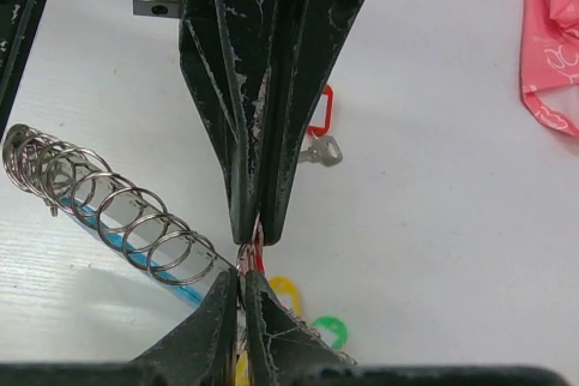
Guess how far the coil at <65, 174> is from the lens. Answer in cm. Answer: about 14.6 cm
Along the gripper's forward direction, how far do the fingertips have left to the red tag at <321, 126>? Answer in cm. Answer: about 19.9 cm
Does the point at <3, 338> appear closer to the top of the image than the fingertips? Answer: no
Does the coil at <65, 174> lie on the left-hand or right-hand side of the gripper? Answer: left
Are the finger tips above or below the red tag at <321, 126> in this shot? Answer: below
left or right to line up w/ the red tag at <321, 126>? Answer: right
